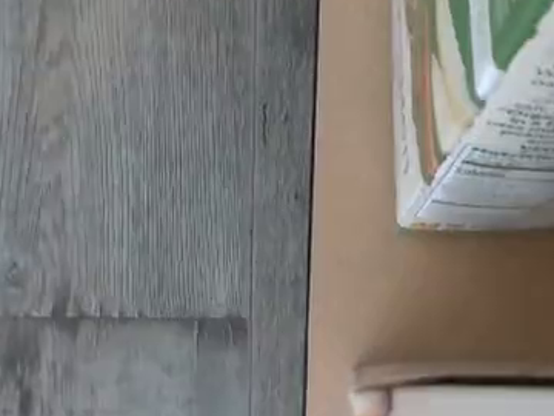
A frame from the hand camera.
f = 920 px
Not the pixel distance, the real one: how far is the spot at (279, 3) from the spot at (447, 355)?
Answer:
Approx. 18.6 centimeters
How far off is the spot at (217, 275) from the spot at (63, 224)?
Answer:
Approx. 6.9 centimeters
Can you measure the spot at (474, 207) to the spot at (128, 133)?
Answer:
Approx. 19.3 centimeters
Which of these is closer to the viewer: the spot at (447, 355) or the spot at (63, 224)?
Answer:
The spot at (447, 355)
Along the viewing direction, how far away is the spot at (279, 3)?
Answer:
Approx. 41.7 centimeters
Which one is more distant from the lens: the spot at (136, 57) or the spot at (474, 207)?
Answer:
The spot at (136, 57)
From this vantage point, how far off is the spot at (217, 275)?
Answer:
Approx. 39.6 centimeters
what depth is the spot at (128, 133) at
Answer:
Approx. 41.1 centimeters
